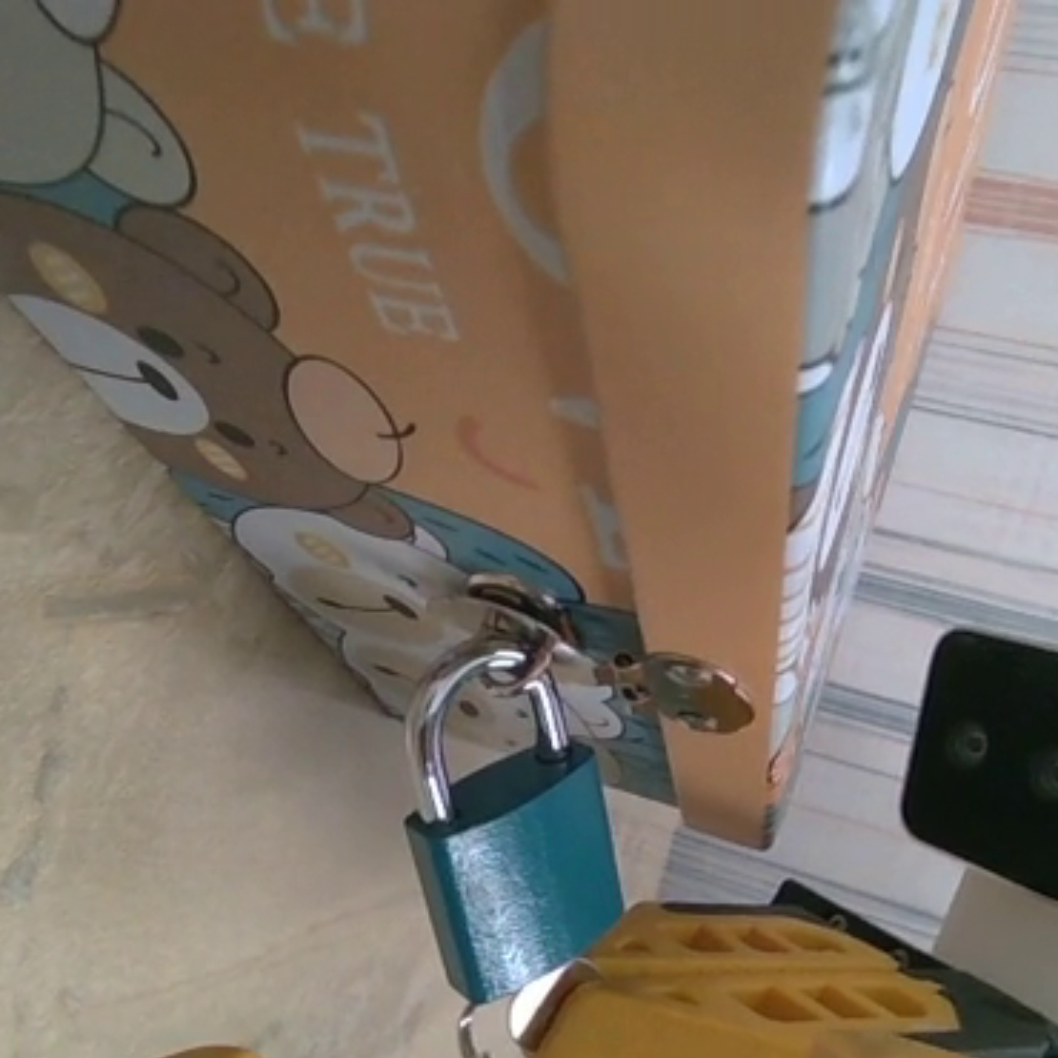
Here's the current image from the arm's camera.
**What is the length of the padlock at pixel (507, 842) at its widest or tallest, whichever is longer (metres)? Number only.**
0.041

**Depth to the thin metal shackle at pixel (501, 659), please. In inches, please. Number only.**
5.0

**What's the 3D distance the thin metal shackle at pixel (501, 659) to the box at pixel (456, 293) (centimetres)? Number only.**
5.9

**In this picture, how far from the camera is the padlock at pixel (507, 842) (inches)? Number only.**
5.1

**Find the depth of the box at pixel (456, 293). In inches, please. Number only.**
2.9

